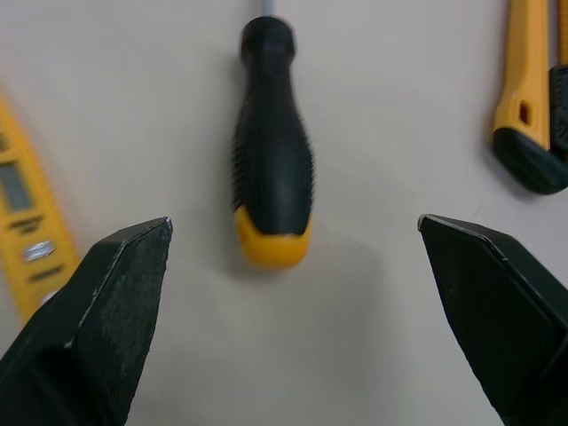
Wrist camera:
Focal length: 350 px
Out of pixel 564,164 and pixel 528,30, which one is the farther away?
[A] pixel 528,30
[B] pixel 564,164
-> [A]
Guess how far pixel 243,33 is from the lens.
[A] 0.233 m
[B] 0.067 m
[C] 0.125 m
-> [C]
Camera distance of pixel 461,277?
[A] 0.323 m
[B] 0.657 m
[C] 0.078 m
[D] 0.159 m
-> [C]
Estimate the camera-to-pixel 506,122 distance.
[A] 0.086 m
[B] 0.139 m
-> [B]
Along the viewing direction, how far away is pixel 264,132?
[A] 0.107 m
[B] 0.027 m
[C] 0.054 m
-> [A]
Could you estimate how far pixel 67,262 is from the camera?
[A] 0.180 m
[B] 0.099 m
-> [B]
